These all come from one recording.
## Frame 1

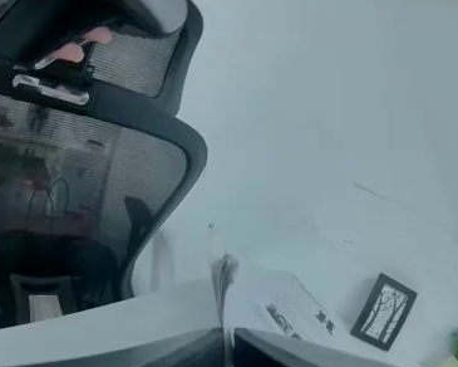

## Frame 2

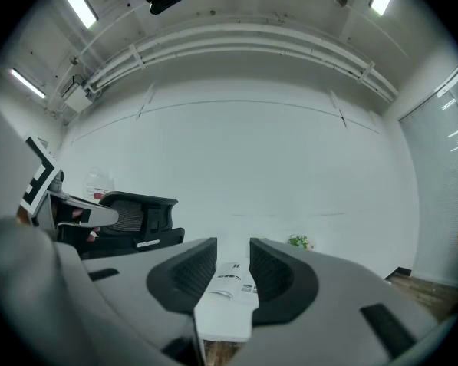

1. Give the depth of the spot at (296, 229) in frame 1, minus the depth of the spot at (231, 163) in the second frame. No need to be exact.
-444 mm
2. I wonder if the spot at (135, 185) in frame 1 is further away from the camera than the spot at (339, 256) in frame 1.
no
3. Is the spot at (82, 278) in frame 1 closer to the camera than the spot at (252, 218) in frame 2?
yes
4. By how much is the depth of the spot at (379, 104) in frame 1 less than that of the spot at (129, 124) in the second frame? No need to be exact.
692 mm
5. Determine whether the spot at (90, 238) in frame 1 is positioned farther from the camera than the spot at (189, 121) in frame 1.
no
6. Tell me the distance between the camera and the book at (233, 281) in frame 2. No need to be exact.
440 mm
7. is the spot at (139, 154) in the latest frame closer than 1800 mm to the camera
yes
